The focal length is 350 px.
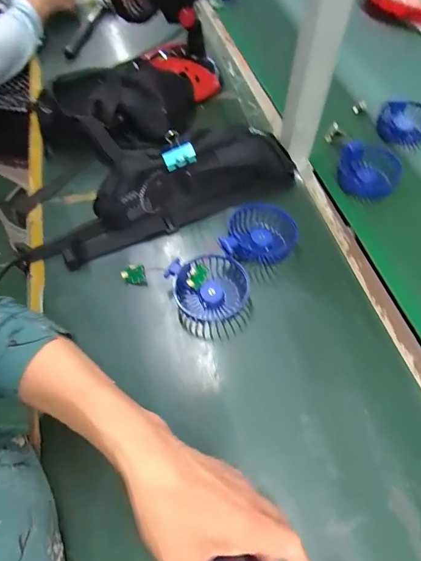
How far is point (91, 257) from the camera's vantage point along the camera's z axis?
472mm

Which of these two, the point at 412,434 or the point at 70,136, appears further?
the point at 70,136

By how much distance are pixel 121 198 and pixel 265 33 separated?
1017 millimetres

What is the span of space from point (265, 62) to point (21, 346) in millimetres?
1311

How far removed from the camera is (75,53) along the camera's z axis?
0.77 m

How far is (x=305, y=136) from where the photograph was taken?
0.52m

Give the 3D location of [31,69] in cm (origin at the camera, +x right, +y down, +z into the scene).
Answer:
(-40.5, -47.5, 78.6)

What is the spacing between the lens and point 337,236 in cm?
48.5

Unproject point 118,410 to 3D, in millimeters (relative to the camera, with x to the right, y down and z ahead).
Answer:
(-70, 99, 267)

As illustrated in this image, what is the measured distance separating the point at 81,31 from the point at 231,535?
2.989 ft

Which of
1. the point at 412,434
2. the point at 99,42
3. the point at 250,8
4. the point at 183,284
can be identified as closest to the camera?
the point at 412,434

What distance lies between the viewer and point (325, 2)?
367 mm

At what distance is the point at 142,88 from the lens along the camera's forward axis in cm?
56.7

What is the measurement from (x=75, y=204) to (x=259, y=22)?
95.9cm

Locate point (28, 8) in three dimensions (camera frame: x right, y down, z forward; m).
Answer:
(-0.377, -0.565, 0.723)

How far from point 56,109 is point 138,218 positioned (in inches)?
10.57

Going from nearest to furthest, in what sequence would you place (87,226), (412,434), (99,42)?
1. (412,434)
2. (87,226)
3. (99,42)

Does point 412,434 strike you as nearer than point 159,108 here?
Yes

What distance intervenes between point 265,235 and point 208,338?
0.16 m

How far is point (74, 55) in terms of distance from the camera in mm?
772

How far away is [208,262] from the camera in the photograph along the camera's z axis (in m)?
0.44

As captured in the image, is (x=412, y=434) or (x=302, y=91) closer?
(x=412, y=434)

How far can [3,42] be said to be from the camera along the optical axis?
2.381 feet
